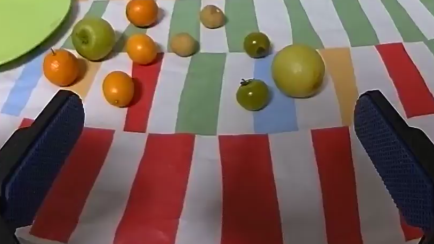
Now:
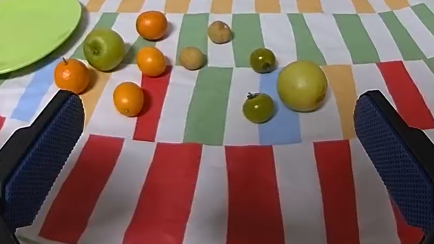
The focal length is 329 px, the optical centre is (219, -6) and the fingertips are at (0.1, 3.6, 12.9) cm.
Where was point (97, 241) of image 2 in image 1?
[89, 238]
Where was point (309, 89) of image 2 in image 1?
[305, 74]
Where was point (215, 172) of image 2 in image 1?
[208, 163]
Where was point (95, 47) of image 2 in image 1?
[83, 36]
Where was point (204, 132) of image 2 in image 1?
[197, 121]
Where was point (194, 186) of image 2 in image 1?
[187, 179]
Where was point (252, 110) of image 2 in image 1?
[246, 97]
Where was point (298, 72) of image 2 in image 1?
[293, 56]
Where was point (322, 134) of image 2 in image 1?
[320, 121]
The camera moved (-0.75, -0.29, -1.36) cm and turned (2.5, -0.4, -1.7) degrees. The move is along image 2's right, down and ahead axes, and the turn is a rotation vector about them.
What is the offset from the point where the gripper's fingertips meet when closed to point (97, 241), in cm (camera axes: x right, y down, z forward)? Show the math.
Match in image 1: (89, 238)
Lens distortion: too large to triangulate
Depth by eye ≈ 18.3 cm
Right of the camera ≈ -9.1 cm
Down from the camera ≈ 18.6 cm
From the fingertips = (right, down, depth) - fingertips = (-9.1, 18.6, 18.3) - (0.1, 3.6, 12.9) = (-9.2, 15.0, 5.4) cm
Is that point where the fingertips would close? no
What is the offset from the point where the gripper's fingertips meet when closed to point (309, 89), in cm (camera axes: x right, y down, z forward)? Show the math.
Match in image 1: (305, 74)
Lens distortion: small
Without the rotation = (305, 74) rotated by (-2.5, 0.4, 1.7) degrees = (306, 92)
Disparity in x = 306 - 309 = -3 px, too small to triangulate
Depth by eye ≈ 28.5 cm
Right of the camera ≈ 8.3 cm
Down from the camera ≈ 8.7 cm
From the fingertips = (right, down, depth) - fingertips = (8.3, 8.7, 28.5) - (0.1, 3.6, 12.9) = (8.2, 5.1, 15.6) cm
Is that point where the fingertips would close? no
